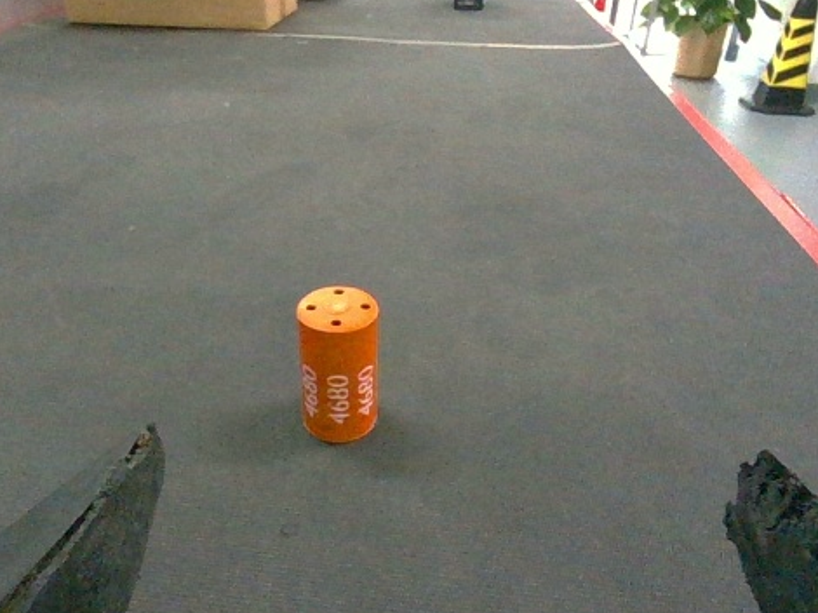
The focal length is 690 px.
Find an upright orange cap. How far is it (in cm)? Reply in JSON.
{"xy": [340, 364], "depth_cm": 37.2}
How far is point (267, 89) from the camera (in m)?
1.066
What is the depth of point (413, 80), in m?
1.122
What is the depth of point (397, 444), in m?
0.403
